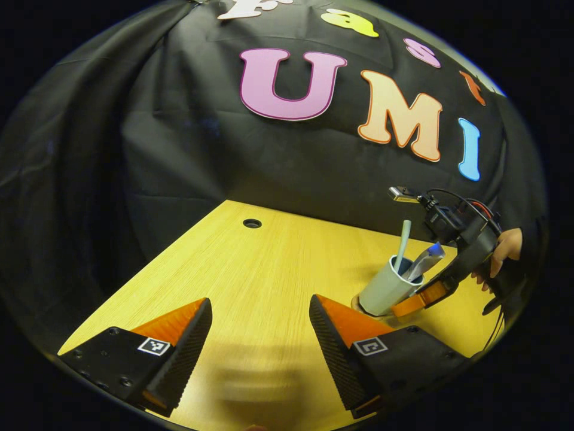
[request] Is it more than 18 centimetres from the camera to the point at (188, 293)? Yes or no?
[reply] Yes.
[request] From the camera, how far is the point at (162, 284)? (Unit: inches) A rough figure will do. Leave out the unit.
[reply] 10
